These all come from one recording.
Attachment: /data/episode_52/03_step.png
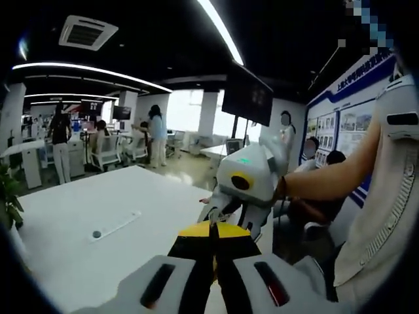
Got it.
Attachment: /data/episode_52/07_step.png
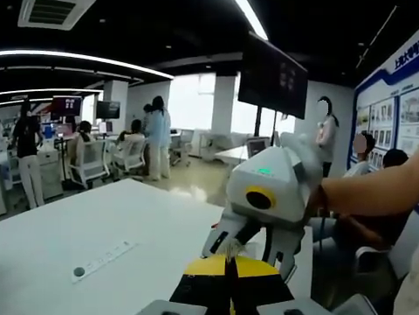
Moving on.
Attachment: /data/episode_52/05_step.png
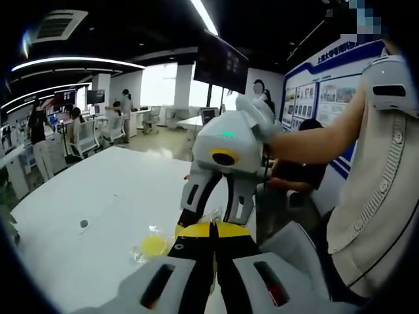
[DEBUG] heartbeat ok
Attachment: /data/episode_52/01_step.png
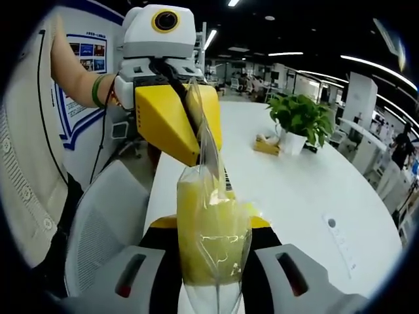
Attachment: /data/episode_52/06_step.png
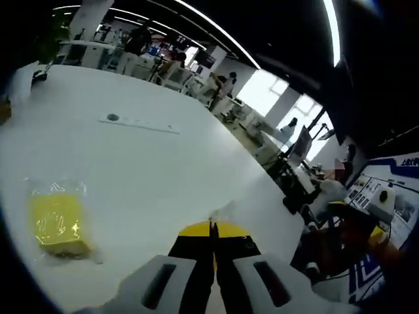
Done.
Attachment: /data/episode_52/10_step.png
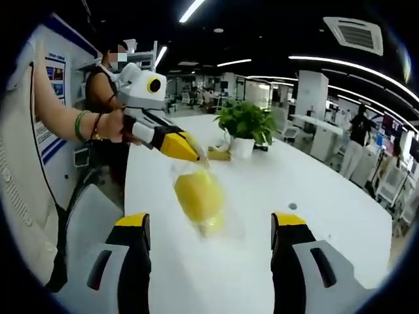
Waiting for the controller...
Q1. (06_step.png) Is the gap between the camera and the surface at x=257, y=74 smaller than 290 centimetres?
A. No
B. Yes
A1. A

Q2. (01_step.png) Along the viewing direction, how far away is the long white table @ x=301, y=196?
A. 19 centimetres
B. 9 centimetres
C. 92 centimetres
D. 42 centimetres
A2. D

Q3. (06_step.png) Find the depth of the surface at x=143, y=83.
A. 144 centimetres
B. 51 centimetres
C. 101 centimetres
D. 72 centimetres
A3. D

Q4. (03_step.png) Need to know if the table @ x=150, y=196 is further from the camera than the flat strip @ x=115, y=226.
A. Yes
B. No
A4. A

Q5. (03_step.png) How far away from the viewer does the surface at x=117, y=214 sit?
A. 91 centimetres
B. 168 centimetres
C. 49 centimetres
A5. C

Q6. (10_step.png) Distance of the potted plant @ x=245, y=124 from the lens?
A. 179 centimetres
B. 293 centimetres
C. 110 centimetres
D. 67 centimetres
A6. D

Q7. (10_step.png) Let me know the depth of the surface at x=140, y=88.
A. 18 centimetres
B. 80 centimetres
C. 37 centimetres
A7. A

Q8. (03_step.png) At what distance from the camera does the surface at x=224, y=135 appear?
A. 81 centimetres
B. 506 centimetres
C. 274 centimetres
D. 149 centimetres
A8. B

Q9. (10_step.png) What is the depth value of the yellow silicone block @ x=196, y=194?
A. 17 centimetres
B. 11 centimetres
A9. A

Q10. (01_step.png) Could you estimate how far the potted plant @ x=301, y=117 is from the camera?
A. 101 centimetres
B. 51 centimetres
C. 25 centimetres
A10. B

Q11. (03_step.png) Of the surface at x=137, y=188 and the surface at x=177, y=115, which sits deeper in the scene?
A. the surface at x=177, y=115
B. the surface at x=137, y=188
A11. A

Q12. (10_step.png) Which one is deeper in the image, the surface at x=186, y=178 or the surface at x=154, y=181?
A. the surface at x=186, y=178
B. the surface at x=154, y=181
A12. B

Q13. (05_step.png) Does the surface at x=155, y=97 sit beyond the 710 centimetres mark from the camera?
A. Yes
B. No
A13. B

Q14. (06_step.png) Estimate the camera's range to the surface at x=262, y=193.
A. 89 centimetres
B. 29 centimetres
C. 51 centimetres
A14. C

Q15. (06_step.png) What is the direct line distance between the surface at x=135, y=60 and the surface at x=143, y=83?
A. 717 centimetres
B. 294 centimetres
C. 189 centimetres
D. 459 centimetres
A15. C

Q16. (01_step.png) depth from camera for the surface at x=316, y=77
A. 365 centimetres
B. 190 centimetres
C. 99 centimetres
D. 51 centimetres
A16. A

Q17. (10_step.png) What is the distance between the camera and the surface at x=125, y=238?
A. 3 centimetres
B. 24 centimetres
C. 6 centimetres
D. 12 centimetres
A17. C

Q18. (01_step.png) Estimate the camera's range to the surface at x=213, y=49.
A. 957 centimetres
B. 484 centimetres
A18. B

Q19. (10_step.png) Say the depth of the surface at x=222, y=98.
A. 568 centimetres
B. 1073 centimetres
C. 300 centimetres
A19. A

